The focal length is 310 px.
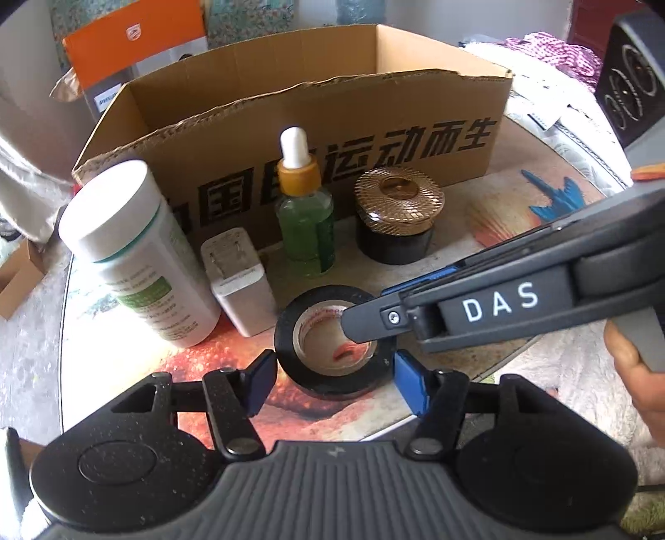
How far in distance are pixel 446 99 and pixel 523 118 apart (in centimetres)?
47.8

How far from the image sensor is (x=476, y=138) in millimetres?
228

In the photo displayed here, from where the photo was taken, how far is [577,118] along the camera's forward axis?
36.5 centimetres

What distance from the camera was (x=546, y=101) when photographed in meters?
0.41

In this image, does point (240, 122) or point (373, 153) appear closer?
point (240, 122)

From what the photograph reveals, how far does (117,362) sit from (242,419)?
17.5 centimetres

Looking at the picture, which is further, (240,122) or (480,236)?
(480,236)

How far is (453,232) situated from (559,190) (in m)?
0.18

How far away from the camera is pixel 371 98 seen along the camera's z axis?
6.28 inches

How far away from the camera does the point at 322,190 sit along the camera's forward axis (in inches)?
6.73

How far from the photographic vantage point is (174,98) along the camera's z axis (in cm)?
27.6

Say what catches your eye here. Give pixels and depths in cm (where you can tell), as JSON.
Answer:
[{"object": "white charger", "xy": [239, 283], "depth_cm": 15.4}, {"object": "orange carton", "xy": [133, 37]}, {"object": "cardboard box", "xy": [332, 121], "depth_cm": 16.3}, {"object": "white bottle", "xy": [141, 258], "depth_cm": 11.8}, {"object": "gold-lidded jar", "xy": [395, 207], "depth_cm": 18.7}, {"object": "black tape roll", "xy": [324, 386], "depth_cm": 14.2}]

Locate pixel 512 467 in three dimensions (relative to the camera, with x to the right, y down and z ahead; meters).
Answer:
(0.037, 0.039, 0.049)

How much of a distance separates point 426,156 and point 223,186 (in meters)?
0.15

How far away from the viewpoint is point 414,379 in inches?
4.40

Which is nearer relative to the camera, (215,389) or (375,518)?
(375,518)

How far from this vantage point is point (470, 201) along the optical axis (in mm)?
258

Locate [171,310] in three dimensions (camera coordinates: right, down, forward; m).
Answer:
(-0.089, 0.015, 0.152)
